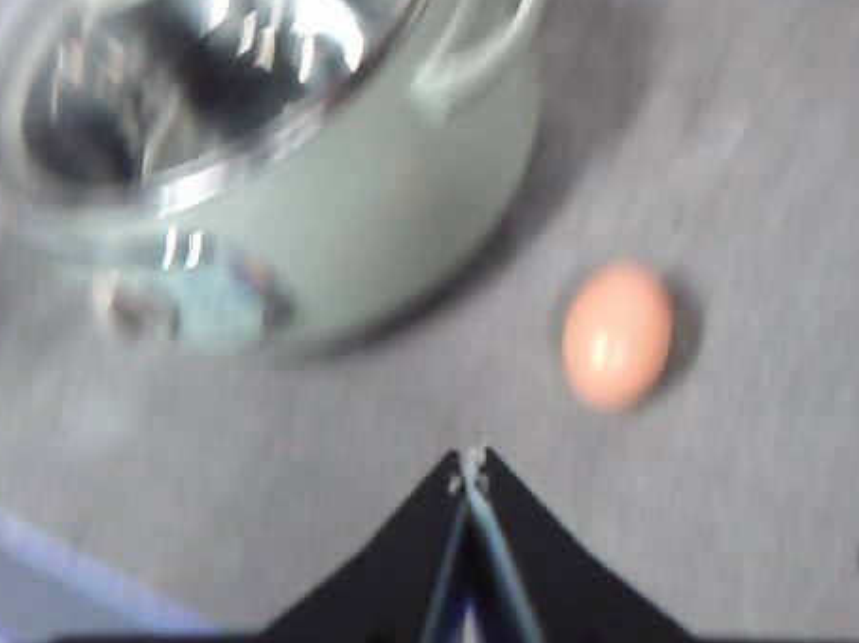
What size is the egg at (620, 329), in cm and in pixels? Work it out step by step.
Real span ≈ 6.3 cm
Edges: (594, 407), (642, 264)
Span in pixels = √((642 - 594)² + (407 - 264)²) = 151 px
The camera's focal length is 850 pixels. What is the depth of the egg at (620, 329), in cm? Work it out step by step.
Distance from the camera = focal length · real span / span in pixels = 850 · 6.3 / 151 = 35.5 cm
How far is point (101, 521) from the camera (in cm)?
42.3
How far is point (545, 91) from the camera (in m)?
0.460
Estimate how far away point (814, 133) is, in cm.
38.8
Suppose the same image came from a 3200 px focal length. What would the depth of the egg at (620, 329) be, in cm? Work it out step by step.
Distance from the camera = focal length · real span / span in pixels = 3200 · 6.3 / 151 = 133.5 cm
